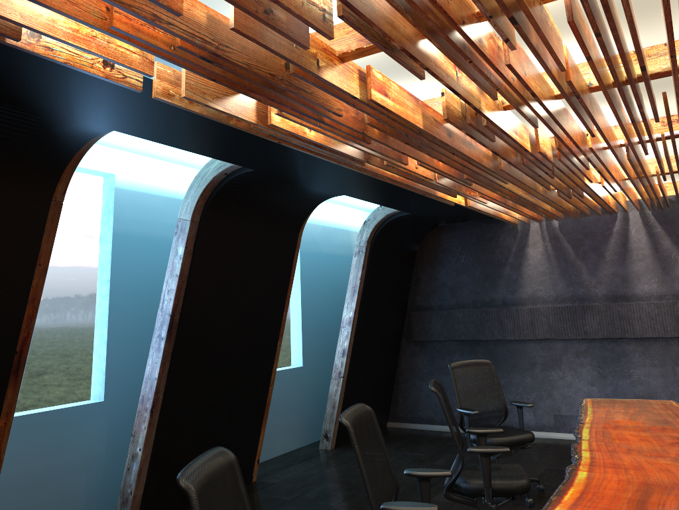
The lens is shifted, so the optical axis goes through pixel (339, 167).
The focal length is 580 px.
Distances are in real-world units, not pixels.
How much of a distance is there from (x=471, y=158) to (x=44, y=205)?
3171 millimetres

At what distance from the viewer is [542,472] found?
6320mm

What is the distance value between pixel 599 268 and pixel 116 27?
294 inches

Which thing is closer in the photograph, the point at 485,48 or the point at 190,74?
the point at 485,48

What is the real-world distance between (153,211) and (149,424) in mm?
2253

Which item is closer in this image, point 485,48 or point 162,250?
point 485,48

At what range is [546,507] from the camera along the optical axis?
2.83m

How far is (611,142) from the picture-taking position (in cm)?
443

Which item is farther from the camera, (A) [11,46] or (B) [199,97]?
(B) [199,97]

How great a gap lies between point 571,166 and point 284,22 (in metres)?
3.61

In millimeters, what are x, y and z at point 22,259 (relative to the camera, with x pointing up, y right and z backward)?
(-632, -2185, -4013)

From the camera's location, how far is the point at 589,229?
813cm

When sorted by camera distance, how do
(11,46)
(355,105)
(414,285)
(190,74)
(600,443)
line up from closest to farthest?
(11,46) → (190,74) → (355,105) → (600,443) → (414,285)

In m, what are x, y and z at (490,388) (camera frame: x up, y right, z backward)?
(-2.33, 1.59, -6.13)

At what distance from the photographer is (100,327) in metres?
5.79

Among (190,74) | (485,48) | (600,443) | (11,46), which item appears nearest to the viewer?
(11,46)

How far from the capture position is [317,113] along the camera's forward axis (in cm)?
339

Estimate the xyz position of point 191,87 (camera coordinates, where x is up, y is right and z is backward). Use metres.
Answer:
(0.42, -0.78, -3.09)

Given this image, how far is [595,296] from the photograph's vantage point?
26.0ft

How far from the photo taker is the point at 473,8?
2661mm

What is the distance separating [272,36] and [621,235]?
6903 millimetres

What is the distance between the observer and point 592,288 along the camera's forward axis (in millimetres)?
7967

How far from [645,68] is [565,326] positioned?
235 inches
